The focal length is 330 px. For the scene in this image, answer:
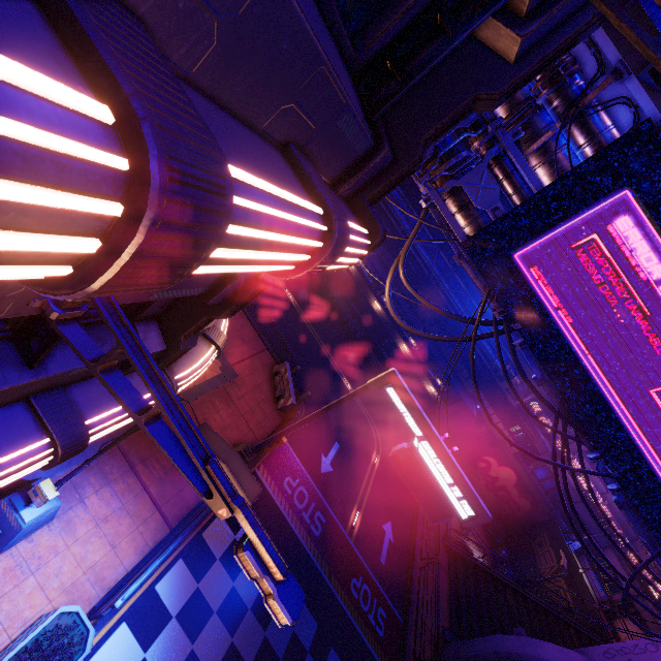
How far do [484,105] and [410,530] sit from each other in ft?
76.0

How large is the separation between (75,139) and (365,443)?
23054 mm

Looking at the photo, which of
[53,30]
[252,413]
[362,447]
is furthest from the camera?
[362,447]

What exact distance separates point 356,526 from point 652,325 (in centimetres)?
1486

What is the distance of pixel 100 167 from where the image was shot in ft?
3.04

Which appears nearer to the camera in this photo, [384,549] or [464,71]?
[464,71]

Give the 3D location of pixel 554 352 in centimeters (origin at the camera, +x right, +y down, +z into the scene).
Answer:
(621, 62, 918)

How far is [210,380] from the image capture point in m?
13.7

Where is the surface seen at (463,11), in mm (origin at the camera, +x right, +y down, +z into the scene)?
(1311, -3146, 3264)

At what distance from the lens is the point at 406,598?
16.9 meters

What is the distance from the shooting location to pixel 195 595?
9297mm

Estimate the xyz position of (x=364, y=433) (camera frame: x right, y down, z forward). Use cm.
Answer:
(233, 713, 2292)

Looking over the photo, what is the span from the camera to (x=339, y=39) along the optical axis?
278cm

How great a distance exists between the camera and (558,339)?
9.02 metres

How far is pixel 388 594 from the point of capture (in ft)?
52.5

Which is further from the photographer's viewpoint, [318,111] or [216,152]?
[318,111]

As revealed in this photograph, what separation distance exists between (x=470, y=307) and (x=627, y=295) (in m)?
23.3

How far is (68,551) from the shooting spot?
7535 millimetres

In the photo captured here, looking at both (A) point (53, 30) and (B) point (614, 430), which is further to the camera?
(B) point (614, 430)

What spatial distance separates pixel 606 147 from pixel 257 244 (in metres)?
9.14

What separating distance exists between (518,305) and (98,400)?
32.7 ft

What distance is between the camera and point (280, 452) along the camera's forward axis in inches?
596

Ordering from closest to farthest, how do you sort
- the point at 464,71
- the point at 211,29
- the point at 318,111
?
the point at 211,29, the point at 318,111, the point at 464,71
